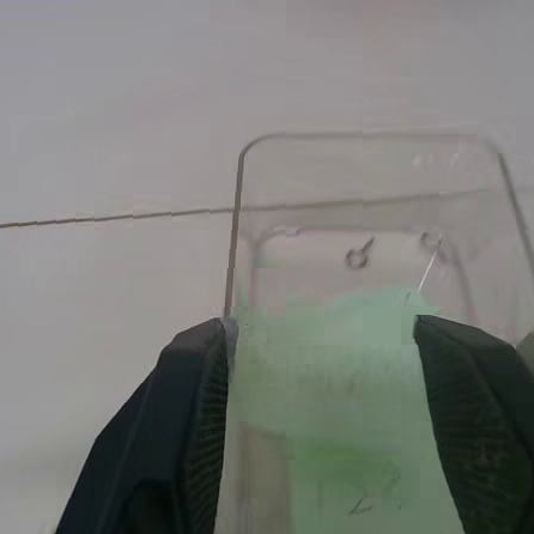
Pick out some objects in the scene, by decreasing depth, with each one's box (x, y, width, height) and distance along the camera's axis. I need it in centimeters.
- small metal screw eye: [420, 231, 22, 19], 23.6 cm
- small metal screw eye: [345, 236, 30, 35], 23.3 cm

